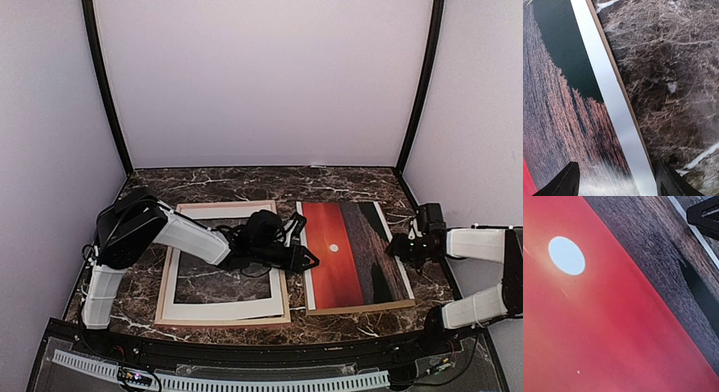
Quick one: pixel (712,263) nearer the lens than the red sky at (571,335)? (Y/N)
N.

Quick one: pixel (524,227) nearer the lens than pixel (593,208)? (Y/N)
Y.

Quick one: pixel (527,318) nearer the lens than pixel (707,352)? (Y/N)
Y.

